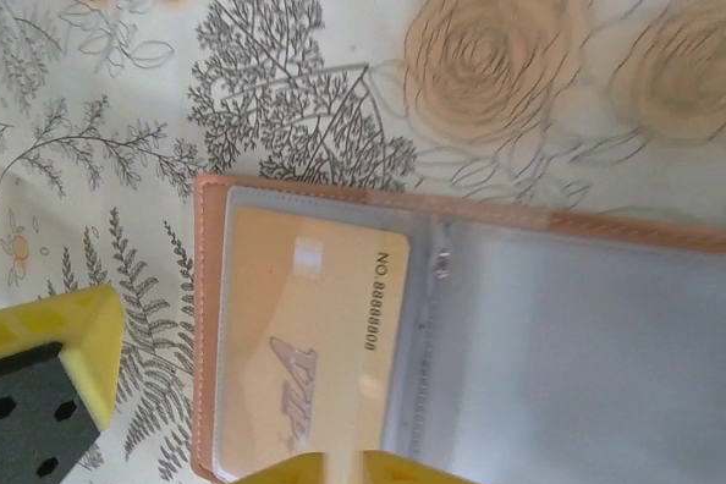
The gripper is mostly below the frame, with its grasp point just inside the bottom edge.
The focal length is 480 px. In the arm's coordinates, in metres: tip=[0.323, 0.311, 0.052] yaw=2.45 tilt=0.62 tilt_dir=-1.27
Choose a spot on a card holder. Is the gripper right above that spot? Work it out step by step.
Card holder: at (207, 304)
Where the gripper would land: (417, 412)
Error right in the image ~ -0.072 m
Error up in the image ~ 0.026 m
Image right, in the arm's axes = (cos(yaw), sin(yaw)) = (cos(2.45), sin(2.45)) = (-0.770, 0.638)
Image up, in the arm's axes = (-sin(yaw), cos(yaw)) = (-0.638, -0.770)
Move = error right * image right + error up * image up = -0.072 * (-0.770, 0.638) + 0.026 * (-0.638, -0.770) = (0.039, -0.066) m
Goal = tip + move = (0.323, 0.311) + (0.039, -0.066) = (0.362, 0.245) m
Length of the move = sqrt(0.039**2 + (-0.066)**2) = 0.077 m
Lined up (within 0.02 m)? 0.077 >= 0.02, so no
